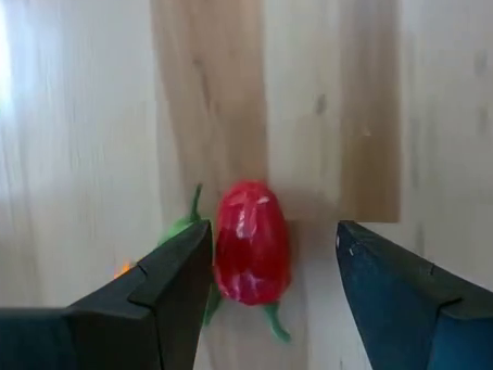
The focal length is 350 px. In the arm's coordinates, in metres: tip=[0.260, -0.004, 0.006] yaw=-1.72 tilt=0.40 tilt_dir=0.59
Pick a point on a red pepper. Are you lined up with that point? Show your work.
Red pepper: pixel (252, 245)
Where the gripper would land: (280, 237)
Gap right in the picture ≈ -0.008 m
Gap up in the picture ≈ -0.002 m
Picture right, in the arm's axes = (cos(yaw), sin(yaw)) = (cos(-1.72), sin(-1.72)) = (-0.149, -0.989)
Picture up, in the arm's axes = (-sin(yaw), cos(yaw)) = (0.989, -0.149)
Move = gap right × picture right + gap up × picture up = -0.008 × (-0.149, -0.989) + (-0.002) × (0.989, -0.149) = (-0.001, 0.008) m
Target = tip + move = (0.260, -0.004) + (-0.001, 0.008) = (0.259, 0.004) m
Distance to move = √((-0.001)² + 0.008²) = 0.008 m
Lined up (within 0.02 m)? 0.008 < 0.02, so yes
